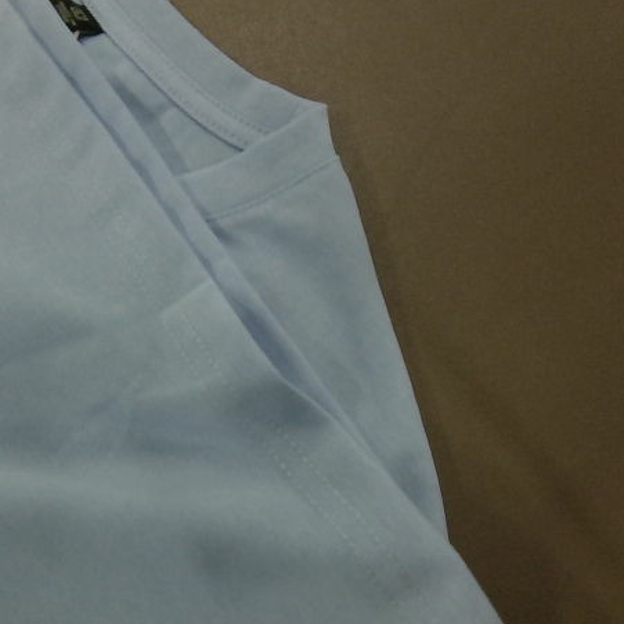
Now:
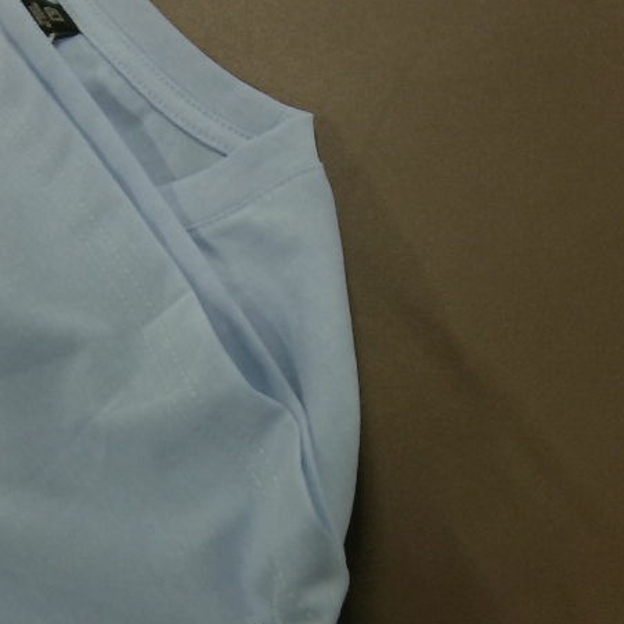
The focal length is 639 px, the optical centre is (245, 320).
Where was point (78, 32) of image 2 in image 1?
[101, 31]
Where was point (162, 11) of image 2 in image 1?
[183, 13]
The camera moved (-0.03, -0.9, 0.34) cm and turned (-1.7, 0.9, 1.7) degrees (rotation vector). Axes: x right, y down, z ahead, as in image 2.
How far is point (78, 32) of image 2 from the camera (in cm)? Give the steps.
Match in image 1: (101, 31)
Lens distortion: small
With the camera's turn undone = (101, 31) rotated by (1.7, -0.9, -1.7) degrees = (79, 11)
Shift in y = 11 - 32 = -21 px
Pixels from centre = 11 - 320 = -309 px
Depth = (focal length * move down - pixels from centre * move ahead) / shift = (639 * (-0.9) - (-309) * 0.34) / (-21) = (-575.1 - (-105.06)) / (-21) = -470.04 / (-21) = 22.4 cm
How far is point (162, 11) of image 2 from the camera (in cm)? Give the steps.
Match in image 1: (183, 13)
Lens distortion: small
With the camera's turn undone = (183, 13) rotated by (1.7, -0.9, -1.7) degrees = (162, -9)
Shift in y = -9 - 11 = -20 px
Pixels from centre = -9 - 320 = -329 px
Depth = (focal length * move down - pixels from centre * move ahead) / shift = (639 * (-0.9) - (-329) * 0.34) / (-20) = (-575.1 - (-111.86)) / (-20) = -463.24 / (-20) = 23.2 cm
